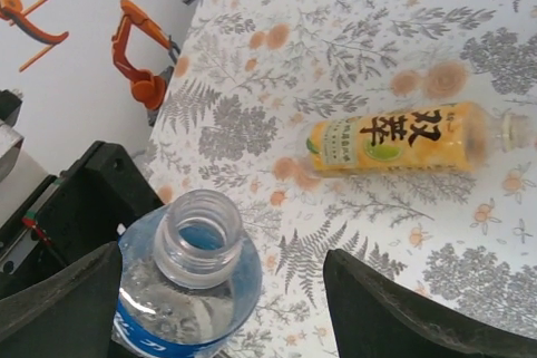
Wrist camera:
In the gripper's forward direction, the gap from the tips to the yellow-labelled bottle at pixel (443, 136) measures 20.0 centimeters.
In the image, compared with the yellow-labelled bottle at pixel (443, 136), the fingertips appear lower.
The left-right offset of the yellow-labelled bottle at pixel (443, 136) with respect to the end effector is 18.5 centimeters to the right.
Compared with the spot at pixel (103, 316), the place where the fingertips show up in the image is higher.
